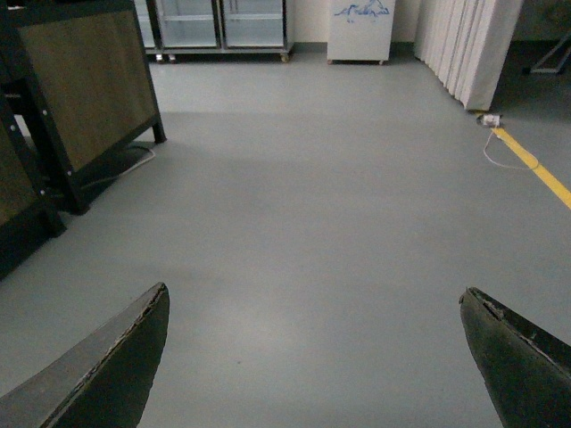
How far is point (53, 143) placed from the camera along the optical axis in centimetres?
109.8

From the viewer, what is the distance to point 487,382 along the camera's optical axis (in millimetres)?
89

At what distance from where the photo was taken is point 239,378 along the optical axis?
2.230ft

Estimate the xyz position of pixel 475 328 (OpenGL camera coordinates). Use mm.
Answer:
(50, -29, -93)

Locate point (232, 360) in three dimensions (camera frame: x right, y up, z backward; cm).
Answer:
(-10.7, -28.7, -71.4)

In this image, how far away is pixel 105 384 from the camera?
7.0 centimetres

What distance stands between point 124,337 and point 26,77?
123.9 cm

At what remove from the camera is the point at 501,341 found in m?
0.083

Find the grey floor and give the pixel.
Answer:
(312, 205)

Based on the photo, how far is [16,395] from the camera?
0.200 feet

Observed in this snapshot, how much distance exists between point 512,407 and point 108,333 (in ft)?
0.303

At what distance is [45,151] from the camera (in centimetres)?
110.8

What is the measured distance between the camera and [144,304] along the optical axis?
0.086 m

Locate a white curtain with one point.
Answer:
(468, 45)

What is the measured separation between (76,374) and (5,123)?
3.876ft
